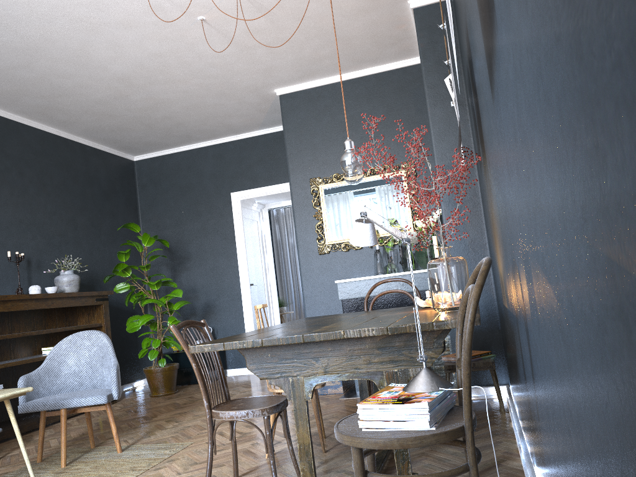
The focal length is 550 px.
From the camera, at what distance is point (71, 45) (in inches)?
168

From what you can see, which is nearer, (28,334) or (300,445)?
(300,445)

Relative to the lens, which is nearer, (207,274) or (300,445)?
(300,445)

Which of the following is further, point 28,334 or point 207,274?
point 207,274

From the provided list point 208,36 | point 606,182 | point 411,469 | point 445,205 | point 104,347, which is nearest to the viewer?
point 606,182

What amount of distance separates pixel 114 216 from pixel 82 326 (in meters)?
1.82

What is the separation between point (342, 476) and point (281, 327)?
2.51 ft

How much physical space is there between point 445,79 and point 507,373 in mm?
2065

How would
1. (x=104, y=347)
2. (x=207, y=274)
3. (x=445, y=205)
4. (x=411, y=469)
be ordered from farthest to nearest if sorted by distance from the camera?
(x=207, y=274), (x=445, y=205), (x=104, y=347), (x=411, y=469)

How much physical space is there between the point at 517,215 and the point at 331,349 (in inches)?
40.7

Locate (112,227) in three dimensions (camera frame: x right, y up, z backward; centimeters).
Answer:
(-253, 24, -677)

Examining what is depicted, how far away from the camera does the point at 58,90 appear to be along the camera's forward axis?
5.04 meters

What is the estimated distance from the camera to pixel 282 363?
2.26 meters

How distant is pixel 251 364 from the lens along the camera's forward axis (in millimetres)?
2296

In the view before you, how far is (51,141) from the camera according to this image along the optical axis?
5952 millimetres

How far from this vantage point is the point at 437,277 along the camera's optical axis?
2.43 meters

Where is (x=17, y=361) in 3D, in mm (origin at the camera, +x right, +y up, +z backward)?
(-2535, -965, -4640)

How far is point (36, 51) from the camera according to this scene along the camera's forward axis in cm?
429

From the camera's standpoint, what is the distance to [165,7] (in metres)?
3.89

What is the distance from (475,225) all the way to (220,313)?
3929mm

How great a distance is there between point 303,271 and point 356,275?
55 cm

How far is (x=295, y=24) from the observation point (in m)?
4.35

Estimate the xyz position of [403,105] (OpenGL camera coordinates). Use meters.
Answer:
(0.82, 1.37, -5.31)
